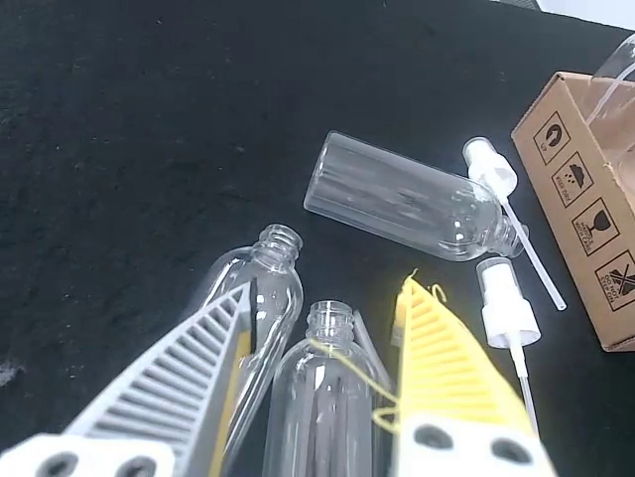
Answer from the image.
which is deeper the spot at pixel (107,416) or the spot at pixel (585,278) spot at pixel (585,278)
How far is it from the spot at pixel (544,201) over to the spot at pixel (177,278) in cm? Just the number. 22.5
What's the z-distance of the spot at pixel (544,201) from the camera in cm? Just the number. 28.4
Which is further into the scene, the spot at pixel (544,123) or the spot at pixel (399,273)? spot at pixel (544,123)
How far does the spot at pixel (177,278) lie from the point of view of this shot in cm? Just the number. 21.4
